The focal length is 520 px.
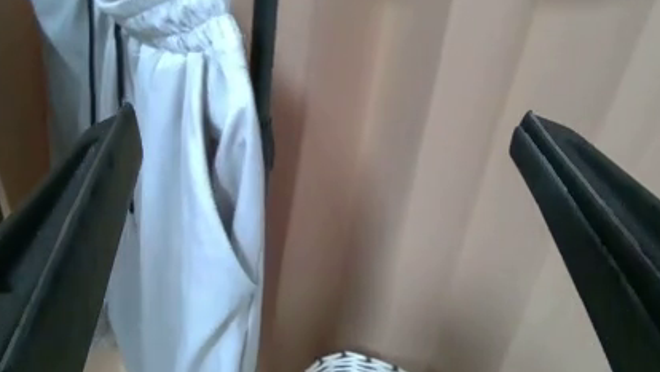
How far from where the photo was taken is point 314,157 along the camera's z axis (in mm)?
704

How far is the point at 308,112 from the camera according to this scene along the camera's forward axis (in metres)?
0.667

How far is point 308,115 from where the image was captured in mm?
670

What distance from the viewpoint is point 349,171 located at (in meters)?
0.708

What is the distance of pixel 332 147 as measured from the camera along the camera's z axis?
2.273ft

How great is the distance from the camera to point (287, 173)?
0.727m

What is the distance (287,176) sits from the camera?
73.0cm

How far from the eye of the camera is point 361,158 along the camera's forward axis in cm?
69.7
